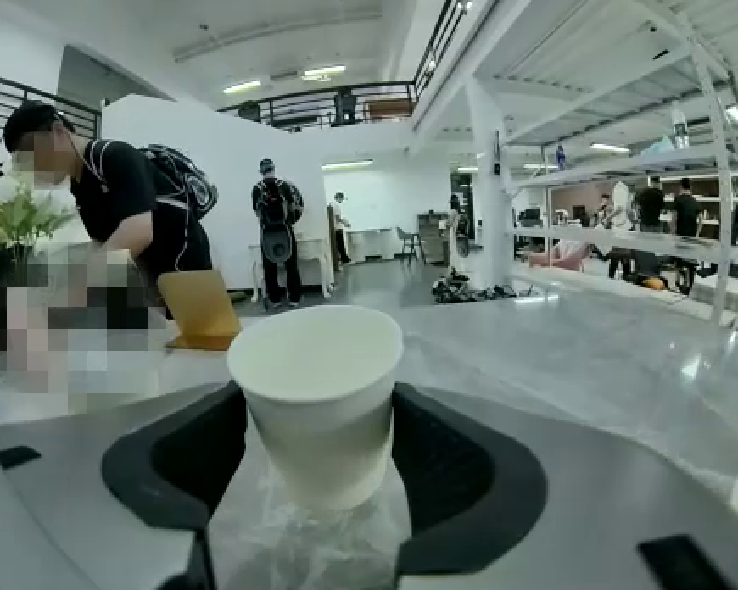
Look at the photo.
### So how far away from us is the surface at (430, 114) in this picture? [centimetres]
344.7cm

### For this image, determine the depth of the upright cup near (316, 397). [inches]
2.8in

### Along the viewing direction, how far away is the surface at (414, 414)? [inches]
3.2in

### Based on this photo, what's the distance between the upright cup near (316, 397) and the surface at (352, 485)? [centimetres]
5.5cm

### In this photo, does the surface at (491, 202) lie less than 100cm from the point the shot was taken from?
nope

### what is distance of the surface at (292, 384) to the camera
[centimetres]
7.5cm

